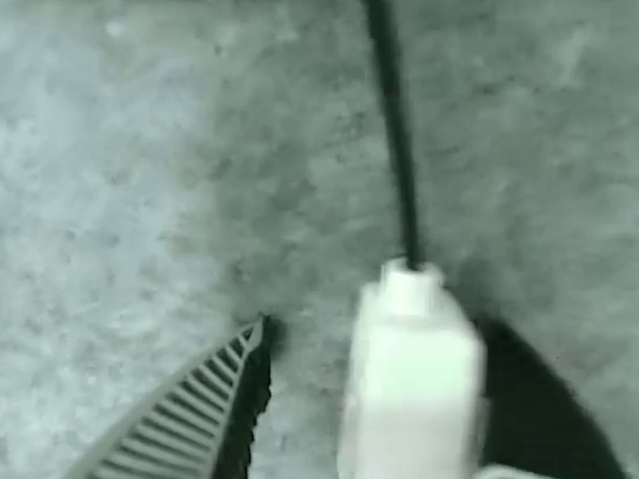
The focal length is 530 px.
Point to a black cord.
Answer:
(388, 105)

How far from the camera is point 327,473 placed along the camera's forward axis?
0.156m

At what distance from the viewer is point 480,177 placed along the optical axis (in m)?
0.119

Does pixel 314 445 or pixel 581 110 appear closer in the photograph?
pixel 581 110

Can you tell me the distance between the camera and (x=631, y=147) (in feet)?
0.375

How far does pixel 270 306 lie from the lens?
131 millimetres

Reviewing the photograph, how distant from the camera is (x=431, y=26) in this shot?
0.105m

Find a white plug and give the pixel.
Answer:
(410, 400)

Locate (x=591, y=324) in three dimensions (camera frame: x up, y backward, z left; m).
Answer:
(-0.021, -0.134, -0.068)

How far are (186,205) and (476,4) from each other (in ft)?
0.237

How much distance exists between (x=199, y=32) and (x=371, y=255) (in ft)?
0.198

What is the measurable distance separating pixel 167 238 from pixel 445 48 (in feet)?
0.238

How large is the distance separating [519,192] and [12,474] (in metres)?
0.162

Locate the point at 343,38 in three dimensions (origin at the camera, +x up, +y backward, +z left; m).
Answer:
(0.039, -0.105, -0.005)

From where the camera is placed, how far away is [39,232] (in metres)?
0.122

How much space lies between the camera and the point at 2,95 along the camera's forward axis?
0.110 metres

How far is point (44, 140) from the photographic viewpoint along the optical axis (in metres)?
0.113
